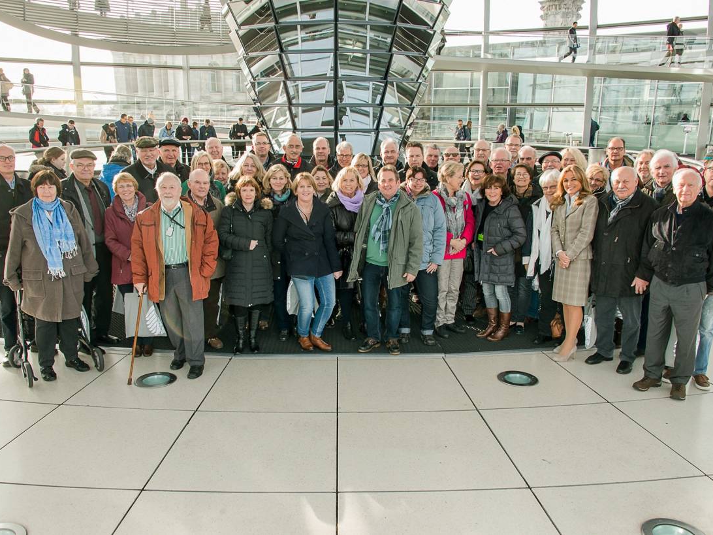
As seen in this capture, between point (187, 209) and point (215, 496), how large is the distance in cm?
250

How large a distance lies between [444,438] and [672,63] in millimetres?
22317

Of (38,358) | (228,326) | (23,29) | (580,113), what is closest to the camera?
(38,358)

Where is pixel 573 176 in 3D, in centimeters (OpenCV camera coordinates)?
(204, -85, 495)

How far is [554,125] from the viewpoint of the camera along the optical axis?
26.2 m

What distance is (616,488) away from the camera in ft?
10.3

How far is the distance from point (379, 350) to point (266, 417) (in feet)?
5.59

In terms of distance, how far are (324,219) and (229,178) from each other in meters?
1.20

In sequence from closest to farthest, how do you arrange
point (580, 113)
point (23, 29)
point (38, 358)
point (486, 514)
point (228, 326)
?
point (486, 514) < point (38, 358) < point (228, 326) < point (23, 29) < point (580, 113)

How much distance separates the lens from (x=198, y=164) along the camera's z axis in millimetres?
6034

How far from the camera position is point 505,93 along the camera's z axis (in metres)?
26.8

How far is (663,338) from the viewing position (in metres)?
4.47

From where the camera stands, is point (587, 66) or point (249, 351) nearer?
point (249, 351)

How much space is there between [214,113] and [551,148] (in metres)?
11.5

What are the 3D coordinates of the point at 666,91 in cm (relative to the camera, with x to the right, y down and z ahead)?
(1391, -790, 2354)

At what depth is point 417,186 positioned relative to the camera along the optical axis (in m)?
5.41

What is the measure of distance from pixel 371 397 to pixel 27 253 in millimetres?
3105

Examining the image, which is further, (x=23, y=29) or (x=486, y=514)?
(x=23, y=29)

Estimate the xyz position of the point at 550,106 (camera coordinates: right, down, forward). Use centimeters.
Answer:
(955, -796, 2595)

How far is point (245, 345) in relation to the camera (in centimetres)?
542

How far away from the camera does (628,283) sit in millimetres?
4749

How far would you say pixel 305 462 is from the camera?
3.38 m

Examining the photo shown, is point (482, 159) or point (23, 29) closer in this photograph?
point (482, 159)
